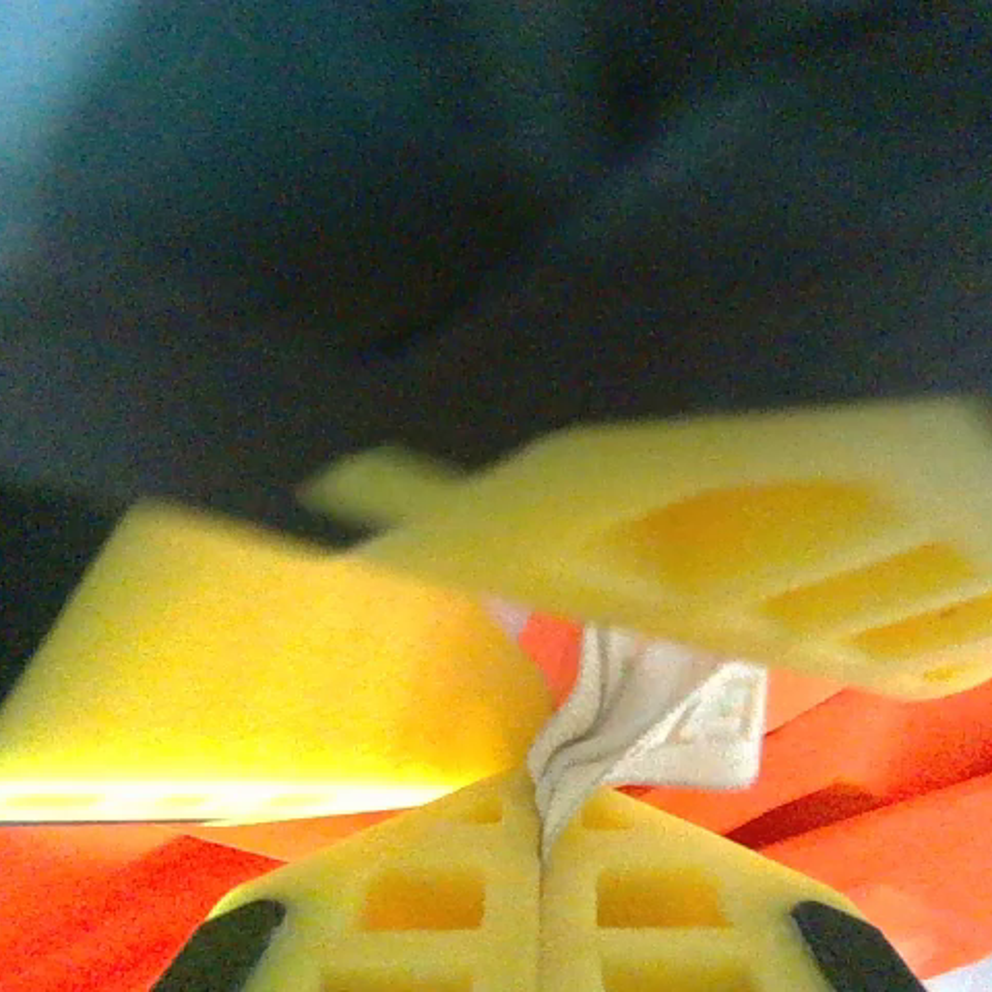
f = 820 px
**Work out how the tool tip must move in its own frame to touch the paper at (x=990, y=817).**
73 mm right, 29 mm down, 28 mm forward

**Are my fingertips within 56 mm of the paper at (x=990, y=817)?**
No

